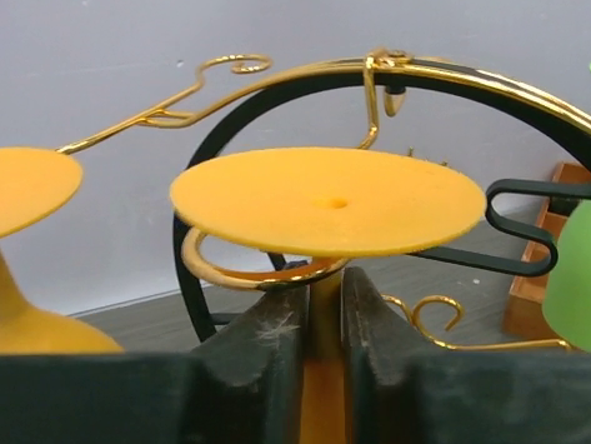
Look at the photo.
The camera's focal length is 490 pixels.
**How far away from the viewer does the spot at pixel (124, 100) sit, in centimeters?**
45.7 cm

**How far away from the viewer does the spot at pixel (219, 36) sit, in centimeters?**
45.7 cm

**How far away from the viewer does the spot at pixel (146, 339) sit, in centimeters?**
48.0 cm

